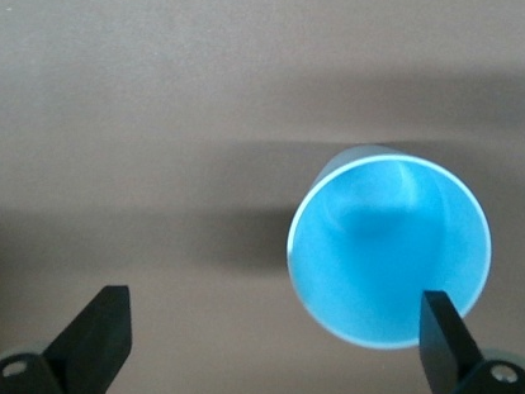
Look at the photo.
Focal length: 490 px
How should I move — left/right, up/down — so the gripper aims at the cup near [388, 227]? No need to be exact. 5 centimeters to the right and 0 centimeters up
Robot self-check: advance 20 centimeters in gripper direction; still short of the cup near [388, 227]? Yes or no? No
